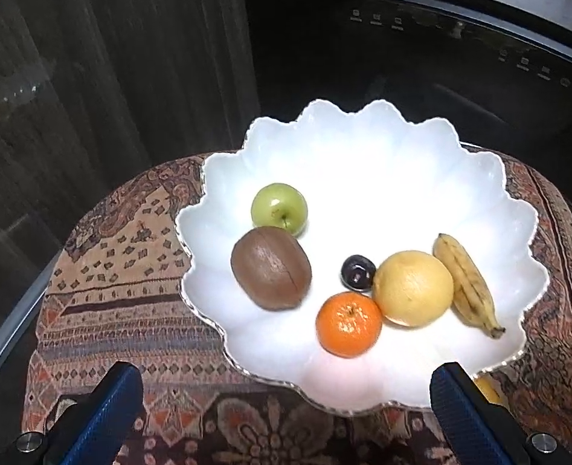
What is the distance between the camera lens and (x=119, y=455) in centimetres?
22.1

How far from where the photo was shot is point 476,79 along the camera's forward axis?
392 millimetres

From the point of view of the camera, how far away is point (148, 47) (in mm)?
414

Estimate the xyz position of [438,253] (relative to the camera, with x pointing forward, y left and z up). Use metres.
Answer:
(0.288, -0.125, -0.016)

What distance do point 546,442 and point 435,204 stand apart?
0.944 feet

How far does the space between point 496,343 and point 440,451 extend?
87 mm

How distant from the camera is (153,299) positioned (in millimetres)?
307

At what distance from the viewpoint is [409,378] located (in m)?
0.24

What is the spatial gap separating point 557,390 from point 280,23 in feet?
1.79

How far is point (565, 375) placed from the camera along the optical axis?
23.0 cm

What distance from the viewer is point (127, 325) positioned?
0.29 m

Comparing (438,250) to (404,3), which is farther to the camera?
(404,3)

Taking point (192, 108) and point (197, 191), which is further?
point (192, 108)

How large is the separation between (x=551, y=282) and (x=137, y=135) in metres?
0.52

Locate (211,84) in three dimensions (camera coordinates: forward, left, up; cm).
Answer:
(55.4, 11.9, 23.8)

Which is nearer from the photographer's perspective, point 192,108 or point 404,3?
point 404,3

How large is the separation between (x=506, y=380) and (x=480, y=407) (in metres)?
0.21

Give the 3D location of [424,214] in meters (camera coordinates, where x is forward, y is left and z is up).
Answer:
(0.327, -0.128, 0.018)

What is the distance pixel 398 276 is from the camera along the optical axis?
0.797 feet

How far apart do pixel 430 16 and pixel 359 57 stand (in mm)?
123

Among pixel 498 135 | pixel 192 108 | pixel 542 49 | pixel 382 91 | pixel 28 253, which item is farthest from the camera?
pixel 192 108

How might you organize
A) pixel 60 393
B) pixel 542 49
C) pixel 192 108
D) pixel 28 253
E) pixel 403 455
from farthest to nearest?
pixel 192 108
pixel 28 253
pixel 542 49
pixel 60 393
pixel 403 455

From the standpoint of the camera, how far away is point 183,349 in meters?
0.28
